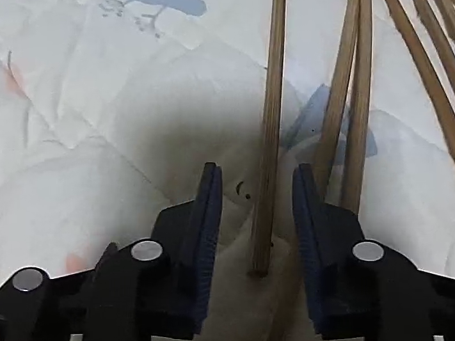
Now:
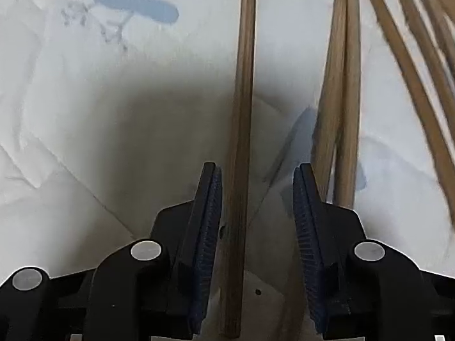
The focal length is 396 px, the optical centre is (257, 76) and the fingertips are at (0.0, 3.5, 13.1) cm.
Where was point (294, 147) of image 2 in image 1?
[308, 118]
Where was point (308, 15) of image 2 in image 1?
[324, 8]
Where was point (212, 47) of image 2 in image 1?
[237, 34]
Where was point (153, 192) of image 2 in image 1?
[178, 153]
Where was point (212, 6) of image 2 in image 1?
[237, 1]
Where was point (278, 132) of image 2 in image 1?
[295, 104]
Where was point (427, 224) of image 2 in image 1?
[438, 190]
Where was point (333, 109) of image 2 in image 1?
[344, 85]
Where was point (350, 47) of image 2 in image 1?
[362, 33]
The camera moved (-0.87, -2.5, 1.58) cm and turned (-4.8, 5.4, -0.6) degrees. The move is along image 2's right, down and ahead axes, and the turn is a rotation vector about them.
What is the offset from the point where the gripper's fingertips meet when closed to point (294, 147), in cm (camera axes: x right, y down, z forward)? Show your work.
Match in image 1: (308, 118)
Lens distortion: small
With the camera's turn undone = (308, 118) rotated by (4.8, -5.4, 0.6) degrees = (270, 85)
Shift in y = 85 - 147 = -62 px
Pixels from centre = 85 - 76 = 9 px
Depth = (focal length * move down - pixels from centre * move ahead) / shift = (396 * (-2.5) - 9 * 1.58) / (-62) = (-990 - 14.22) / (-62) = -1004.22 / (-62) = 16.2 cm
Right of the camera = (x - centre x) * depth / focal length = (294 - 257) * 16.2 / 396 = 1.5 cm
Down from the camera = (y - centre y) * depth / focal length = (147 - 76) * 16.2 / 396 = 2.9 cm
From the fingertips = (right, down, depth) - fingertips = (1.5, 2.9, 16.2) - (0.0, 3.5, 13.1) = (1.5, -0.6, 3.1) cm
Would closing now pinch that exact spot? no
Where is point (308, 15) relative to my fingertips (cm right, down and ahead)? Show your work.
Match in image 1: (324, 8)
Lens distortion: small
With the camera's turn undone = (324, 8) rotated by (4.8, -5.4, 0.6) degrees = (288, -25)
Shift in y = -25 - 15 = -40 px
Pixels from centre = -25 - 76 = -101 px
Depth = (focal length * move down - pixels from centre * move ahead) / shift = (396 * (-2.5) - (-101) * 1.58) / (-40) = (-990 - (-159.58)) / (-40) = -830.42 / (-40) = 20.8 cm
Right of the camera = (x - centre x) * depth / focal length = (308 - 257) * 20.8 / 396 = 2.7 cm
Down from the camera = (y - centre y) * depth / focal length = (15 - 76) * 20.8 / 396 = -3.2 cm
From the fingertips = (right, down, depth) - fingertips = (2.7, -3.2, 20.8) - (0.0, 3.5, 13.1) = (2.7, -6.7, 7.7) cm
Would closing now pinch that exact spot? no
